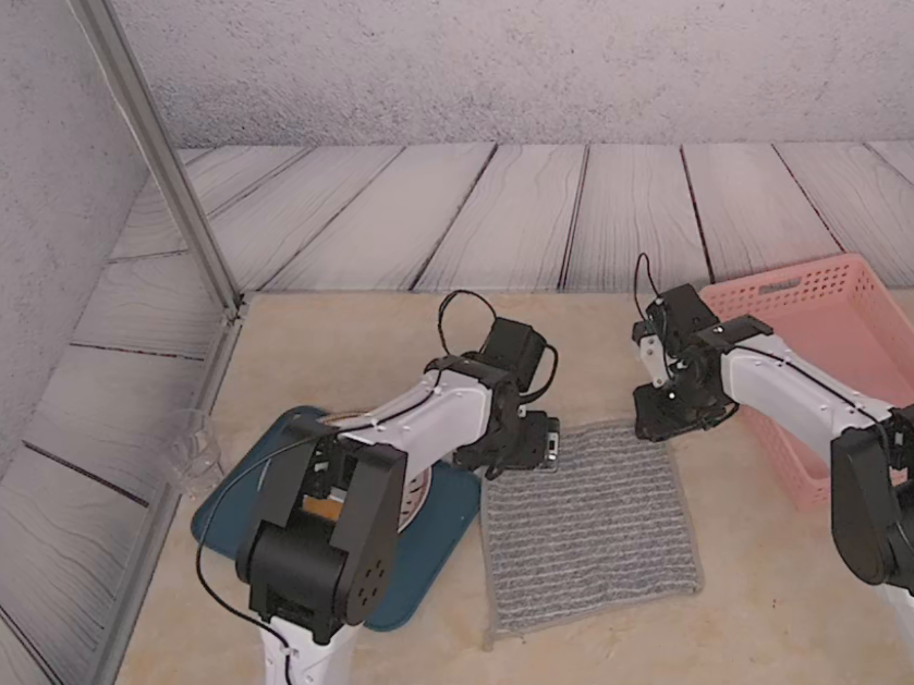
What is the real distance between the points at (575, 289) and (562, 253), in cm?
7.4
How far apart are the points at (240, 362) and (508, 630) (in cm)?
56.9
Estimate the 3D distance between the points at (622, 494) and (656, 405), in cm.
12.3
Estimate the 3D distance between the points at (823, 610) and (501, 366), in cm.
45.6
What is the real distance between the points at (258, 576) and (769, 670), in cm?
55.7
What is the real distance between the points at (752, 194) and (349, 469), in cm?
74.3
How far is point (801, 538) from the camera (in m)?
0.978
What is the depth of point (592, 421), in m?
1.093
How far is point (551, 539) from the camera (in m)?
0.974
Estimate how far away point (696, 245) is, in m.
1.209
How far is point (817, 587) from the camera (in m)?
0.939
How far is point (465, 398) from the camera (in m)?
0.718
